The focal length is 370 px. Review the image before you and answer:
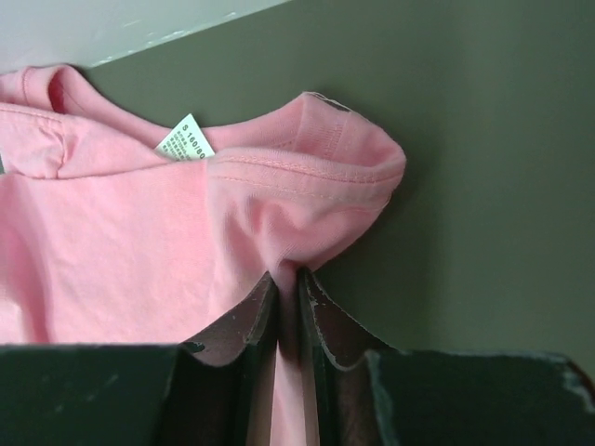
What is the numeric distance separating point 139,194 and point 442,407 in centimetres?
16.8

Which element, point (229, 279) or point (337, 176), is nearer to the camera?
point (337, 176)

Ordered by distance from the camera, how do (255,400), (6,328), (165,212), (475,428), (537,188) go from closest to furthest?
(475,428), (255,400), (537,188), (165,212), (6,328)

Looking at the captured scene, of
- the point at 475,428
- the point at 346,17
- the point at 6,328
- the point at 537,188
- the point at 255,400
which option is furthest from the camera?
the point at 6,328

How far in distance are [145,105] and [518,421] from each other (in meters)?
0.196

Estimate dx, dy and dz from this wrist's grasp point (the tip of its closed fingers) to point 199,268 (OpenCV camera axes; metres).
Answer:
(-0.040, -0.001, 0.012)

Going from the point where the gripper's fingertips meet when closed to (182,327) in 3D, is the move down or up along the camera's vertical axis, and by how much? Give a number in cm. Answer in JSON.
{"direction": "down", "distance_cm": 2.7}

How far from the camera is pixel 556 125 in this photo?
113 millimetres

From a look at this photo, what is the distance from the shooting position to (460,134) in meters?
0.124

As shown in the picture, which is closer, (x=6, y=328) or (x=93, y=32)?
(x=93, y=32)

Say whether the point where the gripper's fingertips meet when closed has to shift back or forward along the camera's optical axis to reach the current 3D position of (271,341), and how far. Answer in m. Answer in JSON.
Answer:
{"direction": "back", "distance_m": 0.041}

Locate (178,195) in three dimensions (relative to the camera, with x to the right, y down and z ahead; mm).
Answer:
(-53, -14, 163)

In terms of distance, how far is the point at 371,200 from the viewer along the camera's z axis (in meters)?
0.130

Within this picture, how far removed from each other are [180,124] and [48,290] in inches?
4.86

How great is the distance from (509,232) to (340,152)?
0.063 metres

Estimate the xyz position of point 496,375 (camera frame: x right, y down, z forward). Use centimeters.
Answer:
(1.8, 1.3, 3.2)

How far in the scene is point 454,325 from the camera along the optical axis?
0.127 metres

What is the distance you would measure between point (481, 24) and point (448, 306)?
0.096 metres

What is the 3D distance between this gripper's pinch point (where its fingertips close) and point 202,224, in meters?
0.044

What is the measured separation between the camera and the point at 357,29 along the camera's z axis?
5.41 inches

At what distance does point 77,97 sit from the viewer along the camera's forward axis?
194 mm

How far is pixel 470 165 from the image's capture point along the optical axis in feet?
0.405

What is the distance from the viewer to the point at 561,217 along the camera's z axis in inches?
4.47

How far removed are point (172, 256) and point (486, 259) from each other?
0.425ft

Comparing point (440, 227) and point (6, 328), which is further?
point (6, 328)

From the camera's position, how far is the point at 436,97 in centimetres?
12.7

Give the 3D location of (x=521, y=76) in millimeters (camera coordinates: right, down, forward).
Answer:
(72, -48, 116)
